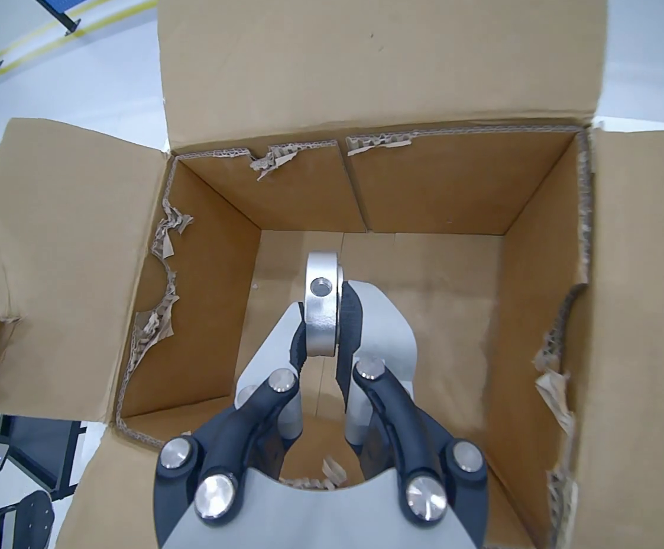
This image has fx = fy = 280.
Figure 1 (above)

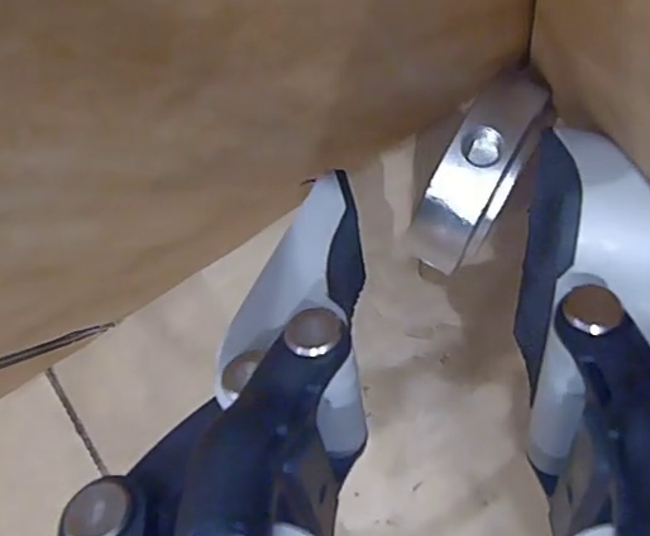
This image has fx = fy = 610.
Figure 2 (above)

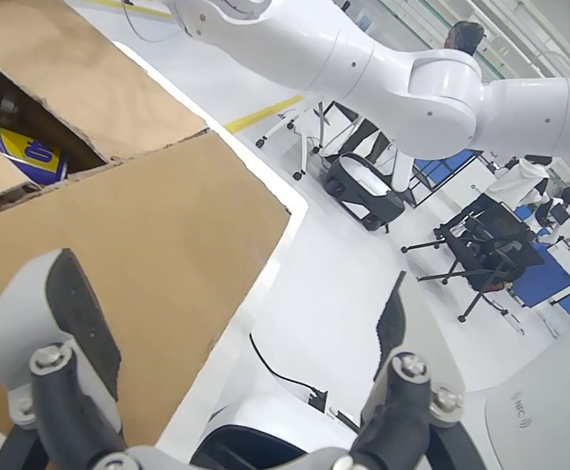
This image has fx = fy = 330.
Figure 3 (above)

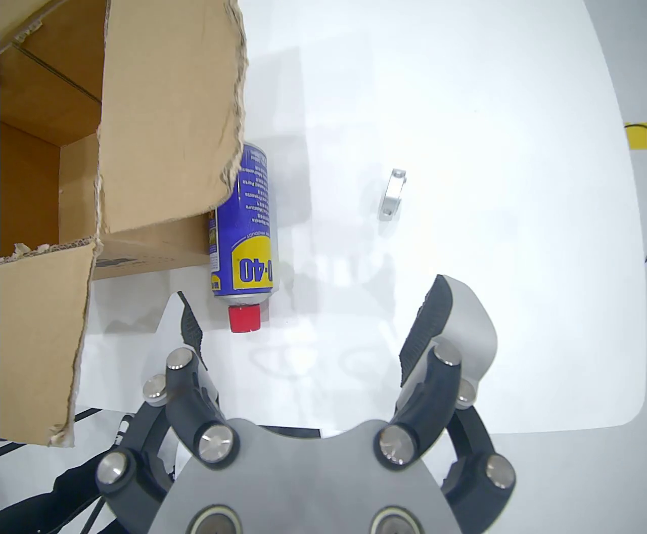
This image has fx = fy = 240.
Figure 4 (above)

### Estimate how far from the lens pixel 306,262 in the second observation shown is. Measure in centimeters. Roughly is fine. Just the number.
11

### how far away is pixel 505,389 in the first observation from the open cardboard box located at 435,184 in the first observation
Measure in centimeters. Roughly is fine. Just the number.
18

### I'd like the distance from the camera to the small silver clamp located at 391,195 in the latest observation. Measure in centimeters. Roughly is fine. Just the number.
23

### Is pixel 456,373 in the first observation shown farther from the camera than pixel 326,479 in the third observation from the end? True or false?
True.

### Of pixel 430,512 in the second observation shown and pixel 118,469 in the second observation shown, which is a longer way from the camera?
pixel 118,469 in the second observation shown

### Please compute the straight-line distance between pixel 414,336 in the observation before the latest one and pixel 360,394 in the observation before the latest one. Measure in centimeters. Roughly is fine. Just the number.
167

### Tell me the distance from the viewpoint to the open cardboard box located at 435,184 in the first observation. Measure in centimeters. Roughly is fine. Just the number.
23

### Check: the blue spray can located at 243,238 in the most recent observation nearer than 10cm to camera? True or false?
False.

